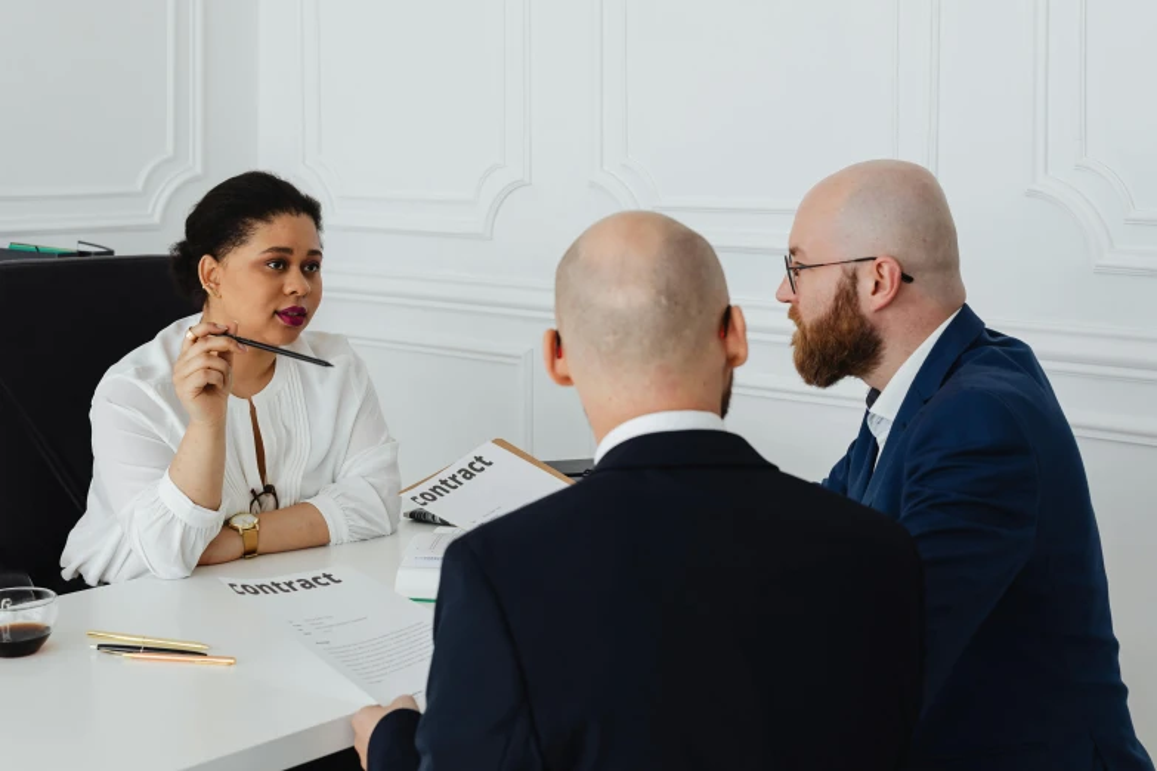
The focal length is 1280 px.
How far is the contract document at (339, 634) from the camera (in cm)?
173.1
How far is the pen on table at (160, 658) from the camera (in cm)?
160.6
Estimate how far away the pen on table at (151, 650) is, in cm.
163.1
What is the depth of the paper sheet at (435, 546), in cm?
203.1
